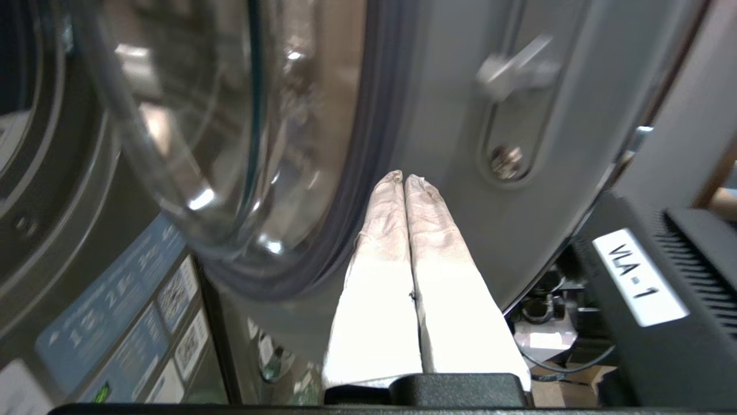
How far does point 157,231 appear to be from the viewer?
2.092 feet

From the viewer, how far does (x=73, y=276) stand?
456mm

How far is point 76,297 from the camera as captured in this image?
0.459 metres

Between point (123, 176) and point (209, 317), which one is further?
point (209, 317)

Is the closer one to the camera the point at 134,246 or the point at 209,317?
the point at 134,246

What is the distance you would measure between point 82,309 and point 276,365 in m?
0.807

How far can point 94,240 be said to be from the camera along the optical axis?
0.491 meters

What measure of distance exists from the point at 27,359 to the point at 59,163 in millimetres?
217

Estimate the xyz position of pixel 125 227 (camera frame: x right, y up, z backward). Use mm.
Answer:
(-362, -24, -556)

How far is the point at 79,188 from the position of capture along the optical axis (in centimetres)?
46.9

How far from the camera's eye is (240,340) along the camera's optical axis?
0.950m

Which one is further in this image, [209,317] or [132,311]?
[209,317]

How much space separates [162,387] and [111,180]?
0.369m

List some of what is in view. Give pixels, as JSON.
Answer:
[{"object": "open dryer door", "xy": [518, 144]}]

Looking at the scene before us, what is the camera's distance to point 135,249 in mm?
579

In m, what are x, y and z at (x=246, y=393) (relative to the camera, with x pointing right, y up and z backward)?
(-0.335, -0.499, -1.026)

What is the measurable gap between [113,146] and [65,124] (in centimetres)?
8.2

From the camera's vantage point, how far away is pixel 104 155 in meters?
0.516
